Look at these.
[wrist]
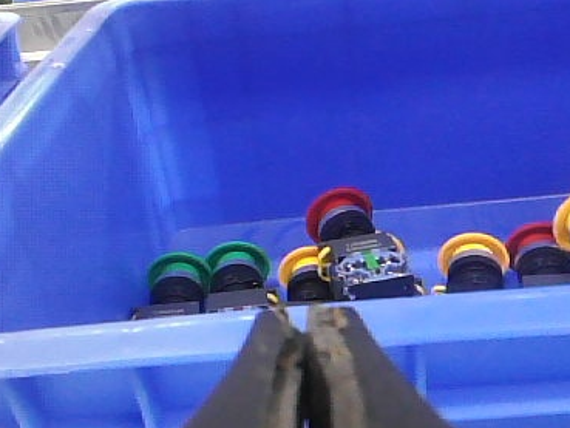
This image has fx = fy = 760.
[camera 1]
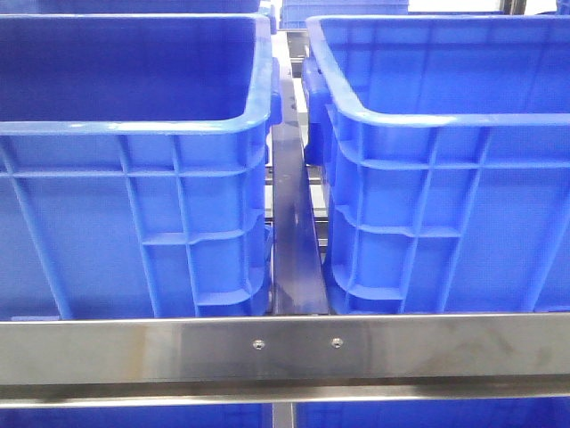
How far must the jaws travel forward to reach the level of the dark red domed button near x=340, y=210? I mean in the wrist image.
The dark red domed button near x=340, y=210: 273mm.
